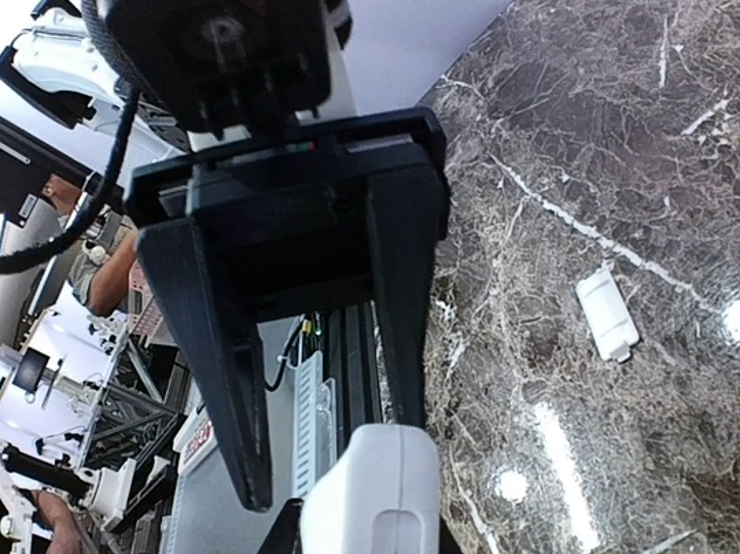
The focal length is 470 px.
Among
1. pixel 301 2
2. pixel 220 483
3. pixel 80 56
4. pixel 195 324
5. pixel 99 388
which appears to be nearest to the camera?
pixel 301 2

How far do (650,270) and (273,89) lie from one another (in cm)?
22.5

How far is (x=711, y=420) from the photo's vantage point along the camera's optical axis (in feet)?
0.54

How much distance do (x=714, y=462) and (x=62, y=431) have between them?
3.67 meters

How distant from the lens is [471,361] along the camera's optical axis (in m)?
0.31

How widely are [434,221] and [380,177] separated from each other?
0.02 meters

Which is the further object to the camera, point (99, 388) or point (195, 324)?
point (99, 388)

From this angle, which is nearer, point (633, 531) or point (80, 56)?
point (633, 531)

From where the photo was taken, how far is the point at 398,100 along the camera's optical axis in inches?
26.35

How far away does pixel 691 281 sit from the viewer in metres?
0.20

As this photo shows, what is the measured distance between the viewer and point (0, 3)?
484 mm

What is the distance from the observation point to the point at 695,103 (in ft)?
0.79

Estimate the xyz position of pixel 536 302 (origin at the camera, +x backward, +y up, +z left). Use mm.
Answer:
(-291, -16, -107)

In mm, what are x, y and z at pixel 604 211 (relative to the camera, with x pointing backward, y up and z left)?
(-274, 42, -150)

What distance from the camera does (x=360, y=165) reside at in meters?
0.12

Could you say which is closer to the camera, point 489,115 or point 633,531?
point 633,531

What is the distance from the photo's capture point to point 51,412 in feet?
8.96

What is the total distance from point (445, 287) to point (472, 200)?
0.282ft

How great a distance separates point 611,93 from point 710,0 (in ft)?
0.40

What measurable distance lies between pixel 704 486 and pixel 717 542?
26mm

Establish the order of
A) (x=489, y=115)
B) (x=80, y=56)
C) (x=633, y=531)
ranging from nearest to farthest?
1. (x=633, y=531)
2. (x=80, y=56)
3. (x=489, y=115)

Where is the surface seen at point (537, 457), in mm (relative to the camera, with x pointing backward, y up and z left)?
(-233, -98, -92)

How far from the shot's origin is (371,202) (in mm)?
121
